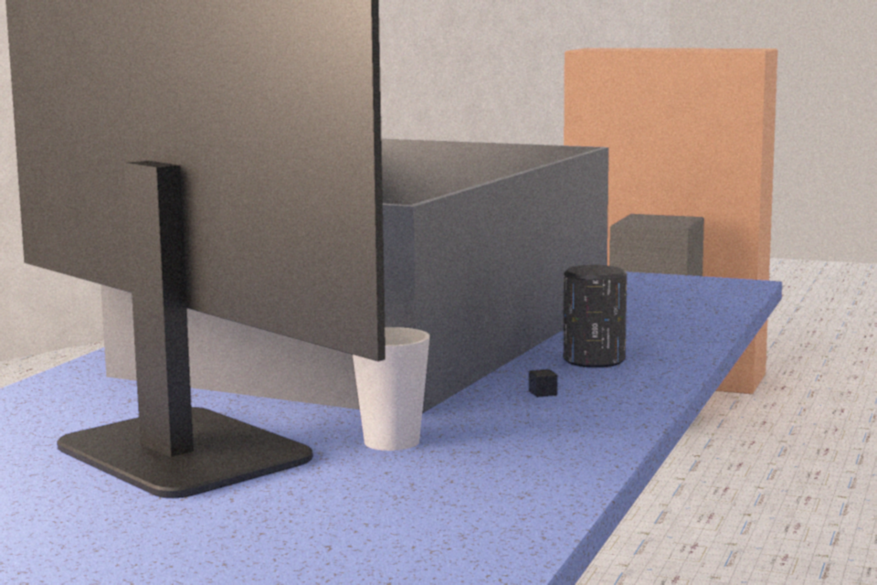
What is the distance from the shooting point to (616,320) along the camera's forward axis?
65.55 inches

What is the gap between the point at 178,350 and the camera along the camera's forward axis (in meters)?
1.32

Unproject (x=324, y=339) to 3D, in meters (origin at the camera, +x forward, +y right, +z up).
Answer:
(1.175, -0.093, -0.038)

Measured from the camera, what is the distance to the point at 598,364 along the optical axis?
5.474 feet

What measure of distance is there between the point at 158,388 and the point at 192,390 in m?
0.26

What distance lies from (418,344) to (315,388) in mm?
215

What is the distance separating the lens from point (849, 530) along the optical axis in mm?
2997

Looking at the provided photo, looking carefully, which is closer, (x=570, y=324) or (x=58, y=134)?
(x=58, y=134)

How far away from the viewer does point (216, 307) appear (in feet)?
4.23

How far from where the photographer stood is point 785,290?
5.39 m

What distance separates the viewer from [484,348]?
5.364 ft

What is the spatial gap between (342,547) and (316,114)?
34.4 centimetres

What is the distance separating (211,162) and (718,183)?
2.84 metres

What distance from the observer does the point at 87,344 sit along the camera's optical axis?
4675 mm

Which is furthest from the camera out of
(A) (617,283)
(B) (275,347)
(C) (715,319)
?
(C) (715,319)

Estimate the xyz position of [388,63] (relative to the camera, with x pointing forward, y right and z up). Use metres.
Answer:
(5.455, -0.189, 0.869)

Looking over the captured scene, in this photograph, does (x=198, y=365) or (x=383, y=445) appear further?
(x=198, y=365)

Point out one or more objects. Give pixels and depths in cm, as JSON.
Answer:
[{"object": "cup", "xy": [394, 390], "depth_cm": 136.1}, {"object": "can", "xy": [595, 315], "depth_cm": 165.7}]
